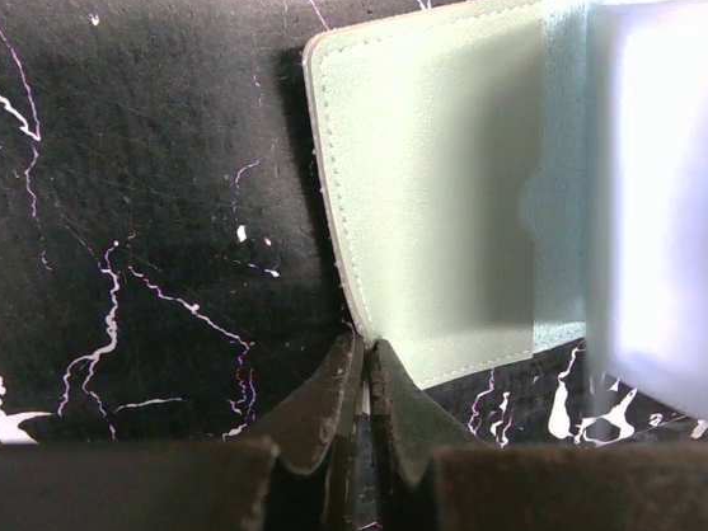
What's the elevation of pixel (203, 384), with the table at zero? Measured up from the table, pixel (203, 384) is at 0.0 centimeters.
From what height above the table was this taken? The camera is 12.9 centimeters above the table.
